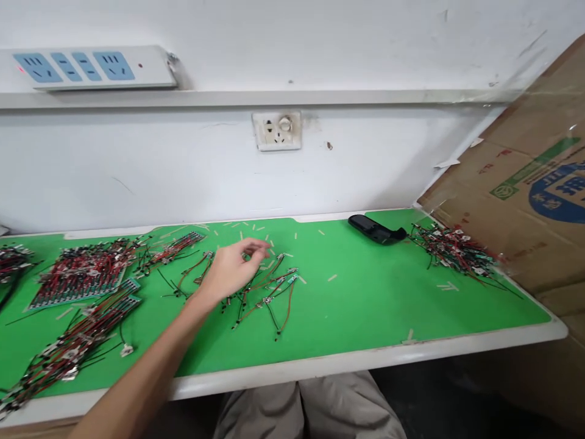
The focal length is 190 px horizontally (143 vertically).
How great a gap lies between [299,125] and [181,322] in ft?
1.437

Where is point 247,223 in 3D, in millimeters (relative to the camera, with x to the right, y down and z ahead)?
(-115, 15, 497)

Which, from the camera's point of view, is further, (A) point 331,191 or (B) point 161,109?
(A) point 331,191

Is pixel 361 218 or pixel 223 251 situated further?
pixel 361 218

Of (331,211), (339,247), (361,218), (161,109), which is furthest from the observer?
(331,211)

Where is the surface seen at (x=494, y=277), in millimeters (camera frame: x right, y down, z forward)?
(384, 147, 361)

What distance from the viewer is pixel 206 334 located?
0.956 feet

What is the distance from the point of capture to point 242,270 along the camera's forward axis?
0.920 feet

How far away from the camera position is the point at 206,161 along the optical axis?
1.285 ft

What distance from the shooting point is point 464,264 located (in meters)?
0.381

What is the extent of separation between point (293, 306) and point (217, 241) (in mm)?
246

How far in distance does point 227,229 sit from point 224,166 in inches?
7.73

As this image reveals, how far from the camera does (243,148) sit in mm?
377

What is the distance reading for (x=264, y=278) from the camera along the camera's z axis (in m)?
0.364

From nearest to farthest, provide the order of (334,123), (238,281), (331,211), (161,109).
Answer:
(238,281) → (161,109) → (334,123) → (331,211)

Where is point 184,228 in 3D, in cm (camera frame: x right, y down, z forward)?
(-27.0, 2.9, 48.5)

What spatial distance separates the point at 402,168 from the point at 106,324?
693 millimetres

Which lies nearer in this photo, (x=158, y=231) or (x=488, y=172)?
(x=488, y=172)

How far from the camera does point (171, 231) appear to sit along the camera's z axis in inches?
18.75

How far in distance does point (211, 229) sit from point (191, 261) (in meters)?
0.118

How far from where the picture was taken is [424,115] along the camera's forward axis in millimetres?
362

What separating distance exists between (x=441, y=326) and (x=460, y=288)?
0.108 meters

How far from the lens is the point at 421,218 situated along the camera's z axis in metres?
0.505
